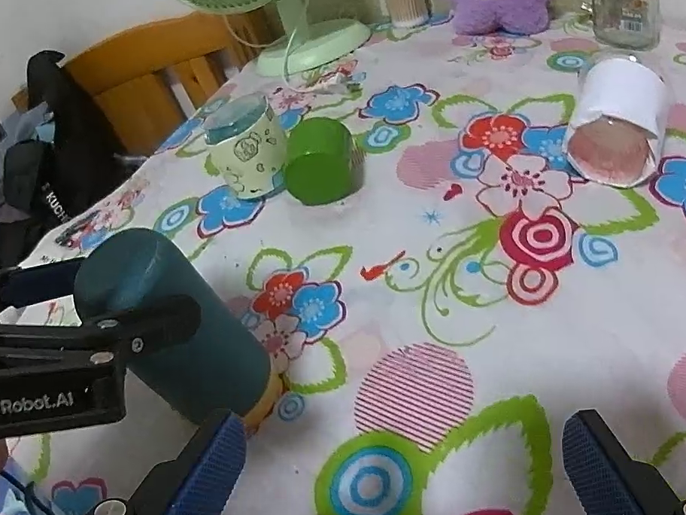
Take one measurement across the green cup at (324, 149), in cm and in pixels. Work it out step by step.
Actual size ≈ 6.6 cm
Edges: (319, 204), (328, 118)
Size in the image = √((328 - 319)² + (204 - 118)²) = 86 px
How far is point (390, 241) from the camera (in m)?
0.301
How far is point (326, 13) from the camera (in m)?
0.655
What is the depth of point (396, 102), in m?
0.433
